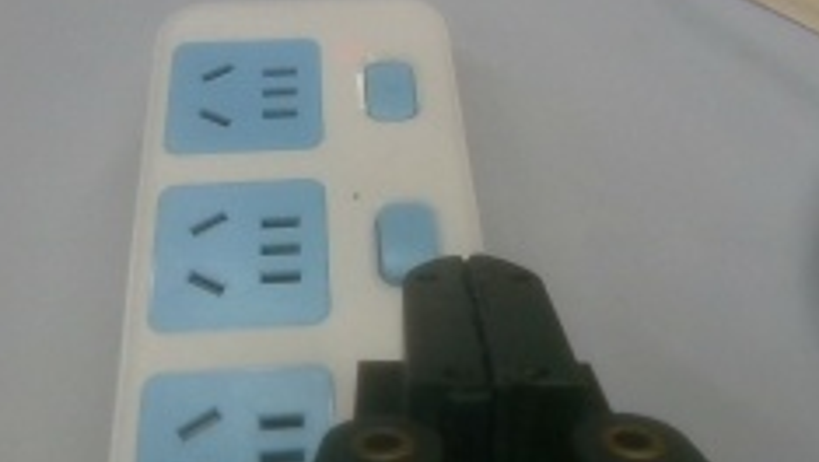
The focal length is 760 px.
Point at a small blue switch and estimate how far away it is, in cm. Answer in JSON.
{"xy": [407, 225], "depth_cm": 15.6}
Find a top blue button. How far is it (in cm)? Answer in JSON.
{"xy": [390, 99], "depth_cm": 17.4}
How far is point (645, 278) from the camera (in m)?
0.186
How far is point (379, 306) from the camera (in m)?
0.147
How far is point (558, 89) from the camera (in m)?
0.217
